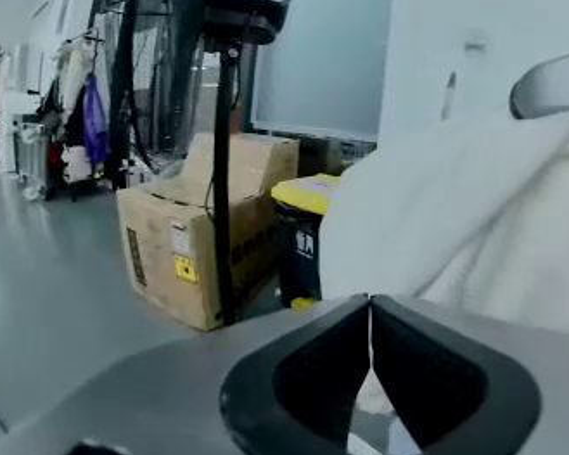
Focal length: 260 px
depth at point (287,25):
135.6 cm
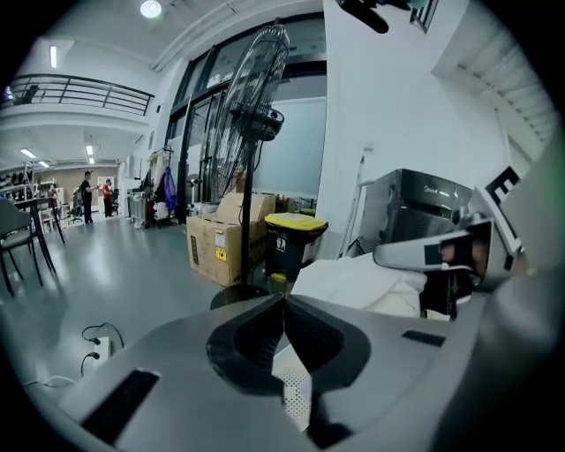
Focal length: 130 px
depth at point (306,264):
102.2 cm
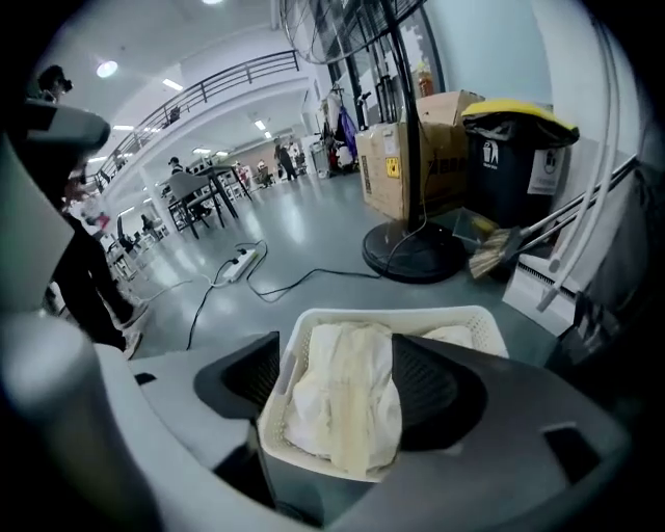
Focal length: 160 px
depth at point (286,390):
22.4 cm
